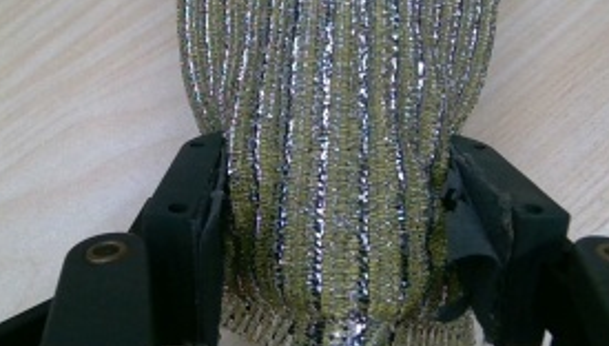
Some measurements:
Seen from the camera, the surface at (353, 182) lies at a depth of 8.2 cm.
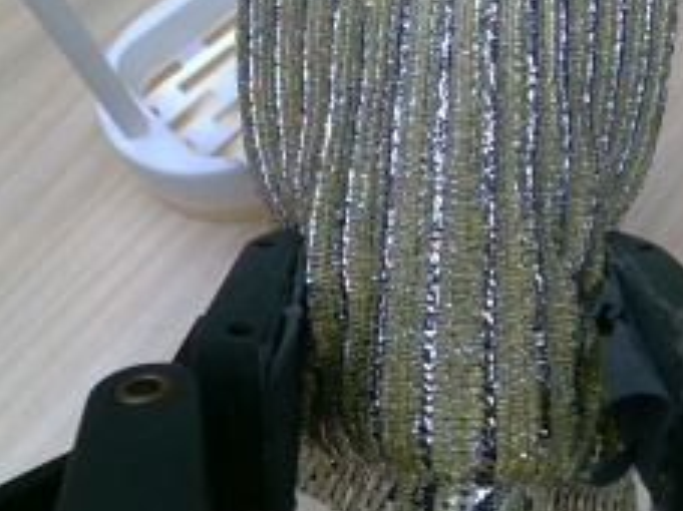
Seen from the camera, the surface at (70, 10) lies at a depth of 14.0 cm.
